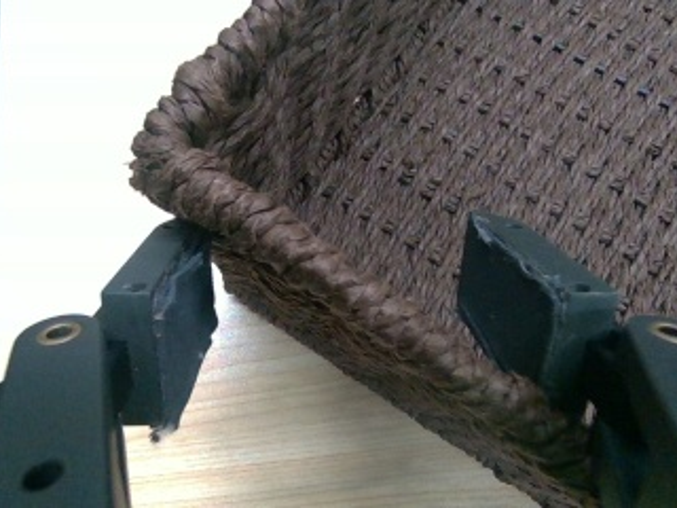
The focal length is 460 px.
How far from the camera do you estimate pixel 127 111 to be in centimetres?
20.7

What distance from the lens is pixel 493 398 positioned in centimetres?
8.0

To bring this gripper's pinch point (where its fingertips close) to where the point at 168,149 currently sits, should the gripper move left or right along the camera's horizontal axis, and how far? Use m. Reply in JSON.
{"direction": "left", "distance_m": 0.036}

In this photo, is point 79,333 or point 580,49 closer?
point 79,333

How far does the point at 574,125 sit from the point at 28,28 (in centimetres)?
26.2

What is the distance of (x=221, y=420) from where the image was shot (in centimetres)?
17.8

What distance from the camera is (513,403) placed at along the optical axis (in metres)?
0.080

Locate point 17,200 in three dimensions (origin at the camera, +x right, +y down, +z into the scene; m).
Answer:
(-0.141, -0.024, 0.192)

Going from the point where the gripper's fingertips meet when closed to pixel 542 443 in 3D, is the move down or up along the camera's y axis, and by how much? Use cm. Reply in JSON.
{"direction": "down", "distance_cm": 3.1}

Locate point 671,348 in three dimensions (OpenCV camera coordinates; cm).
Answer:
(5.1, 1.4, 7.3)

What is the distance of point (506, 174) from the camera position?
0.672 feet

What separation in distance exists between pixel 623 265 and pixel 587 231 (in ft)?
0.063

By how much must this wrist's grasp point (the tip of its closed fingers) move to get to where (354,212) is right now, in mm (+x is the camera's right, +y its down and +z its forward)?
(4, -19, 83)

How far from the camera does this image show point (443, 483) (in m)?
0.179

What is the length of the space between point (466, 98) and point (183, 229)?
0.164 metres

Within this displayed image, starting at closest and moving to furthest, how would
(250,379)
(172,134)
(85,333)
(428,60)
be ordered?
(85,333) < (172,134) < (250,379) < (428,60)

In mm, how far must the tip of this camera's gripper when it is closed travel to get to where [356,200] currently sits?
89

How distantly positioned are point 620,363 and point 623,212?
0.492ft

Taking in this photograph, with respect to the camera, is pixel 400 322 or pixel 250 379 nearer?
pixel 400 322

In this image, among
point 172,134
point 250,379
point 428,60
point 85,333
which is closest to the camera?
point 85,333

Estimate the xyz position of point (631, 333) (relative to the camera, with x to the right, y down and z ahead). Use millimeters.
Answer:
(47, 13, 76)

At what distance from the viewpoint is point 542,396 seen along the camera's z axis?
0.082 m

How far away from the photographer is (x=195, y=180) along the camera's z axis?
8.7cm

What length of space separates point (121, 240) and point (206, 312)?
0.385ft

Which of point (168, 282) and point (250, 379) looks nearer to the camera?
point (168, 282)

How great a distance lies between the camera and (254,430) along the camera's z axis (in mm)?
178

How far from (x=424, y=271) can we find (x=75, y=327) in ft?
0.467
